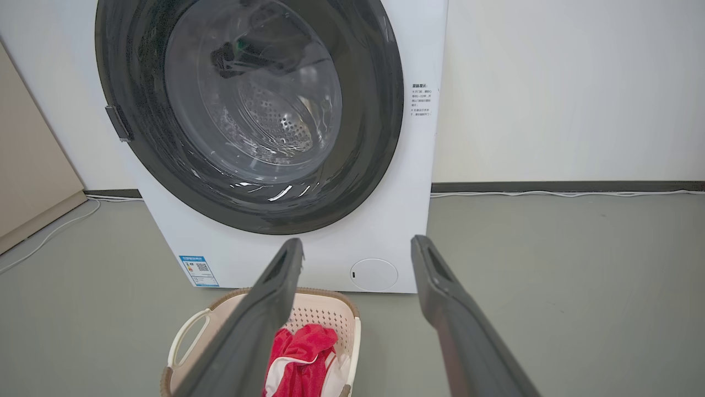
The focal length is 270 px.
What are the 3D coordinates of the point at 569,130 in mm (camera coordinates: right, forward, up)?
(697, 855, 217)

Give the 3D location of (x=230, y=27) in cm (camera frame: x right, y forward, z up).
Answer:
(-19.0, 41.8, 26.7)

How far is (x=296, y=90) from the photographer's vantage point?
18.43 inches

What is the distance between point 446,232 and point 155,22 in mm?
823

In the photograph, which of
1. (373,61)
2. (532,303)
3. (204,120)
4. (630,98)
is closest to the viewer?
(373,61)

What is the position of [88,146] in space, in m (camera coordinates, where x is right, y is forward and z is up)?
(-1.183, 1.184, 0.233)

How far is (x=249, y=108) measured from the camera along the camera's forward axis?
0.496m

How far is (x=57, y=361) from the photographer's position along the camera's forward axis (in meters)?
0.606

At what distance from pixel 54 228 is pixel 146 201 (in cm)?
99.5

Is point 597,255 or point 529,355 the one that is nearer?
point 529,355

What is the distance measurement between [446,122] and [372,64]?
0.564 m

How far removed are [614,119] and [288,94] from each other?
100.1 centimetres

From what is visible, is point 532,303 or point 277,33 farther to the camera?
point 532,303

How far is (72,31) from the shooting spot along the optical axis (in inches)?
15.94

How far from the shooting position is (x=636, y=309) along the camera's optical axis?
0.565 metres

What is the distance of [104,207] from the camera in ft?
4.098

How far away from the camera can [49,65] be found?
95.0 cm

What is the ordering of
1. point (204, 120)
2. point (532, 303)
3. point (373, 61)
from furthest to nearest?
point (532, 303), point (204, 120), point (373, 61)

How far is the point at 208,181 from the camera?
1.739 ft

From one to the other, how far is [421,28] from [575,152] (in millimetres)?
842

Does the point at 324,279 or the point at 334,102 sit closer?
the point at 334,102

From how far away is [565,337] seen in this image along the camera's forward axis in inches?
21.19

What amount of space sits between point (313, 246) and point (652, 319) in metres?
0.737
